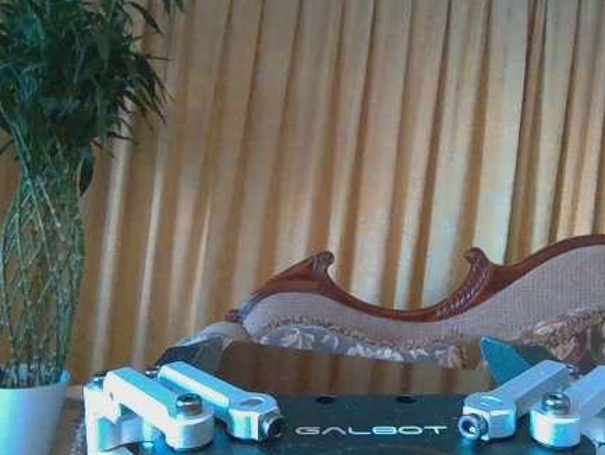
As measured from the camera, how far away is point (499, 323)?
196.0cm

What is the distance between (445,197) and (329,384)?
194.8 cm

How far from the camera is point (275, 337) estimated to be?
177.8 centimetres

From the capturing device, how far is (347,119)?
2.582 m

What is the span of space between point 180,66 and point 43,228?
42.52 inches

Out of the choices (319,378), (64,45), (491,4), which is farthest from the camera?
(491,4)

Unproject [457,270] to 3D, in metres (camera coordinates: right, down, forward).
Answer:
(0.727, 0.198, 2.536)

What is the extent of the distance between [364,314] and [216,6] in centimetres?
163.7

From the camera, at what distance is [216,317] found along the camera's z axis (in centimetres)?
262.5

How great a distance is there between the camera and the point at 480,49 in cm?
253.1

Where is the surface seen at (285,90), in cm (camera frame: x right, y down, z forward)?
(-8.0, -65.3, 260.7)

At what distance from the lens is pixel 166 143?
8.702ft

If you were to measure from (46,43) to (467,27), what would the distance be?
180.1 centimetres

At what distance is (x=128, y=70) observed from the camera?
198.1 centimetres

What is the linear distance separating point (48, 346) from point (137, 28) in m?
1.508

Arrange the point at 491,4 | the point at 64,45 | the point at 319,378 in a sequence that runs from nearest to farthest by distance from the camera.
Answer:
the point at 319,378, the point at 64,45, the point at 491,4

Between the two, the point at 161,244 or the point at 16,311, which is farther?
the point at 161,244

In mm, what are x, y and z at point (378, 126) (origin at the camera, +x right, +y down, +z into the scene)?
(360, -477, 2573)

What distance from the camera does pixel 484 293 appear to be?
203.4 cm

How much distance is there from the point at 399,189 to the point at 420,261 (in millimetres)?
356

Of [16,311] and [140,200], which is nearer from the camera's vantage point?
[16,311]

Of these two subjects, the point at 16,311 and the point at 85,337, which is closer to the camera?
the point at 16,311

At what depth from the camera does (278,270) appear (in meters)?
2.596
